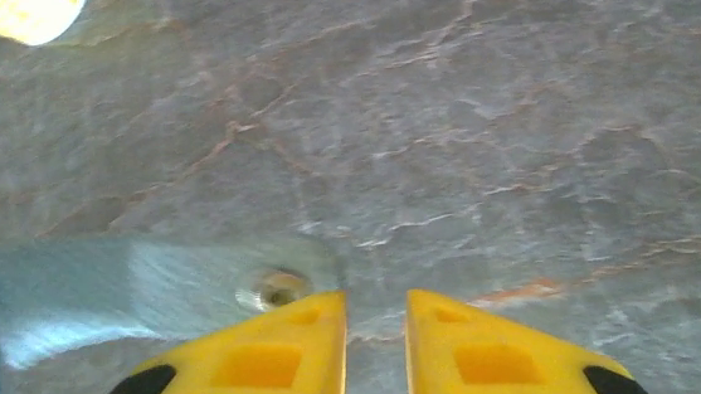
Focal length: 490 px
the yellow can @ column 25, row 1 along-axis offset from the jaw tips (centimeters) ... 16.3
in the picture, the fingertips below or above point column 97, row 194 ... below
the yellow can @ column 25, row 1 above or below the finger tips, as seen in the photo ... above
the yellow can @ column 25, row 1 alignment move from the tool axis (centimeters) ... left by 16.5, then up by 2.6
